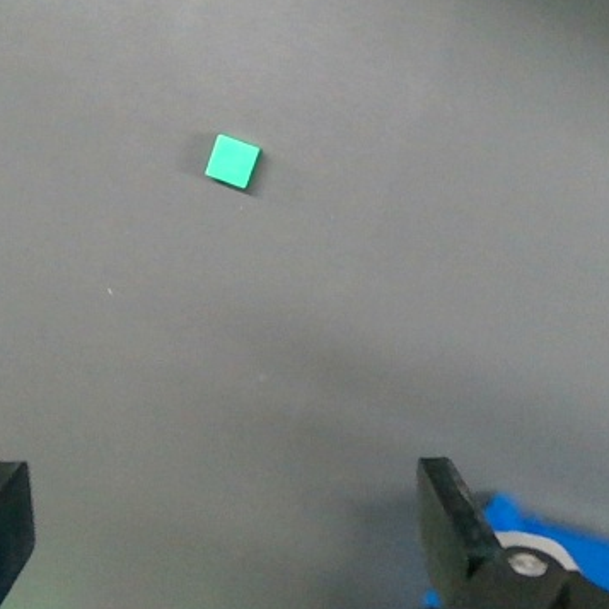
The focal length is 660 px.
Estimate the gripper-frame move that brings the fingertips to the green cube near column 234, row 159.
0.018 metres to the left; 0.105 metres up; 0.393 metres forward
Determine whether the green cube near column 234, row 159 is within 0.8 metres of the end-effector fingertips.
Yes
